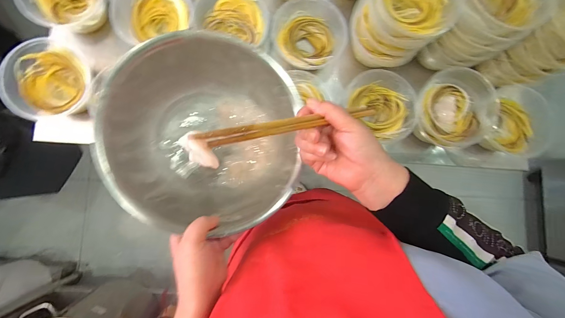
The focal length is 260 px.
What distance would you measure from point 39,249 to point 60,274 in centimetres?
31.4

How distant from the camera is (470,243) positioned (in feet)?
0.955

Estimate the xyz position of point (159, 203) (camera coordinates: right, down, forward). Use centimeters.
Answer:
(-16.9, 6.1, 35.3)

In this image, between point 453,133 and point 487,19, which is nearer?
point 487,19

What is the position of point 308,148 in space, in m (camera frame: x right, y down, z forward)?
(0.029, -0.012, 0.287)

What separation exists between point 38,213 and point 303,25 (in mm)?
1667

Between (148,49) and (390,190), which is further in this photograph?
(148,49)

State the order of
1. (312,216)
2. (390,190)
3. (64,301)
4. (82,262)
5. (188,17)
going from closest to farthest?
(390,190) < (312,216) < (188,17) < (64,301) < (82,262)

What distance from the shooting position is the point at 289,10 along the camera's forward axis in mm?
605

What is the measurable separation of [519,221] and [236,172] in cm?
184.0

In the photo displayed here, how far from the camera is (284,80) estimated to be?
1.280ft

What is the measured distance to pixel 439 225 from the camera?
11.53 inches

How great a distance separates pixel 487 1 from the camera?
0.530 metres

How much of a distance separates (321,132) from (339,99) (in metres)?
0.344

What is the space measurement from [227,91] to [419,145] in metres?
0.518

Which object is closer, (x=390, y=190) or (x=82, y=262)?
(x=390, y=190)

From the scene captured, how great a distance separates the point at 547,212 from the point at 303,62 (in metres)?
1.778

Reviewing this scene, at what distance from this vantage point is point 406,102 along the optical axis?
2.003 ft

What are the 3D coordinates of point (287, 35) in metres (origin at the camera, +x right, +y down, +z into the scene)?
(0.013, -0.297, 0.617)

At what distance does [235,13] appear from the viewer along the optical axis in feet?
2.012

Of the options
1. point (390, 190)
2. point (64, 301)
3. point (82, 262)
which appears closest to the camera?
point (390, 190)

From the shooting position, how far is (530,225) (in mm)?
1575

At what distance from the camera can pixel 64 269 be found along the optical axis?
1265mm
